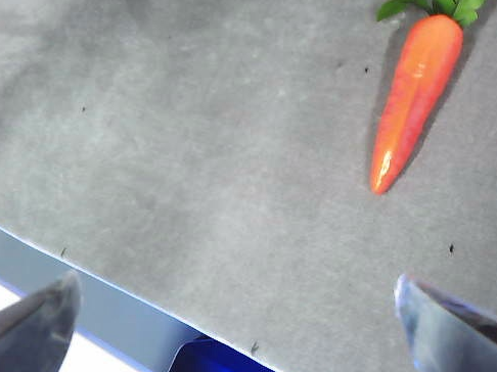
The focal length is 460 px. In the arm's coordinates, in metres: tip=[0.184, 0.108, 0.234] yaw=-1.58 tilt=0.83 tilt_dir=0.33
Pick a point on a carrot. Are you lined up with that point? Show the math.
Carrot: at (433, 44)
Where the gripper would land if lowered straight down: (345, 350)
Gap right in the image ≈ 0.086 m
Gap up in the image ≈ 0.209 m
Image right, in the arm's axes = (cos(yaw), sin(yaw)) = (cos(-1.58), sin(-1.58)) = (-0.009, -1.000)
Image up, in the arm's axes = (-sin(yaw), cos(yaw)) = (1.000, -0.009)
Move = gap right × image right + gap up × image up = 0.086 × (-0.009, -1.000) + 0.209 × (1.000, -0.009) = (0.208, -0.088) m
Goal = tip + move = (0.184, 0.108) + (0.208, -0.088) = (0.392, 0.020) m
Length of the move = √(0.208² + (-0.088)²) = 0.226 m
Lined up (within 0.02 m)? 0.226 ≥ 0.02, so no
